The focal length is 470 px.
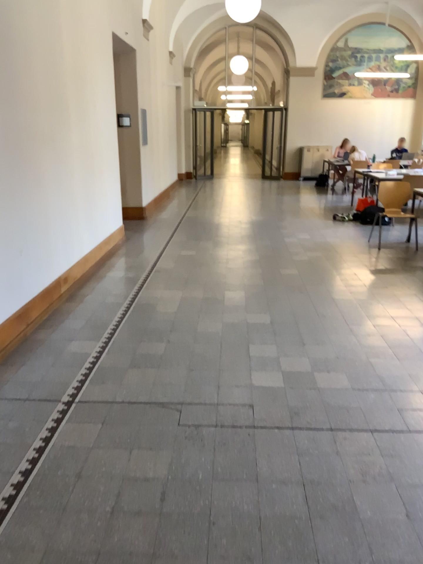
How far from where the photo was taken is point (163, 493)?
2.02 metres

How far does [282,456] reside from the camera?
226 centimetres

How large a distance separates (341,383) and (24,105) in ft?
9.68

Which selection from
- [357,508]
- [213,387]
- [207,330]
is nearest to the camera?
[357,508]

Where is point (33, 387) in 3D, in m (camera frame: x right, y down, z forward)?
(-1.07, 0.67, 2.84)

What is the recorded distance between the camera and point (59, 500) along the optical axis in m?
1.98

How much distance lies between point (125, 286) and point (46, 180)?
1.26 meters

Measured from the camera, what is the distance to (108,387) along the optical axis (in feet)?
9.37

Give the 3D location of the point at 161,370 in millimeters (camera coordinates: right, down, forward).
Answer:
(-324, 613, 3078)

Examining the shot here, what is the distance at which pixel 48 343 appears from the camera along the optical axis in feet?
11.3

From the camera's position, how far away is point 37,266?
148 inches

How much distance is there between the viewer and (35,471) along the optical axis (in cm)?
215

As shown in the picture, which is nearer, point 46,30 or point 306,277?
point 46,30

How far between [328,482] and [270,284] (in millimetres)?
2791

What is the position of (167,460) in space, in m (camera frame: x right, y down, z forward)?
(-0.20, 0.87, 2.22)

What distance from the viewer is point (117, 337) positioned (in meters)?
3.55

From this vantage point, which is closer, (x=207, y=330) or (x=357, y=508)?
(x=357, y=508)

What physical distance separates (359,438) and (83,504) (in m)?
1.35

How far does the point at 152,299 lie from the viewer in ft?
14.2

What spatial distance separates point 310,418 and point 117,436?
1.03 m

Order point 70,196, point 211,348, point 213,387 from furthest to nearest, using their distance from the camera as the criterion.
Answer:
point 70,196 > point 211,348 > point 213,387

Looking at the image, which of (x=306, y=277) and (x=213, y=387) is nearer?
(x=213, y=387)

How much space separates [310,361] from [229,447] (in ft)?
3.55
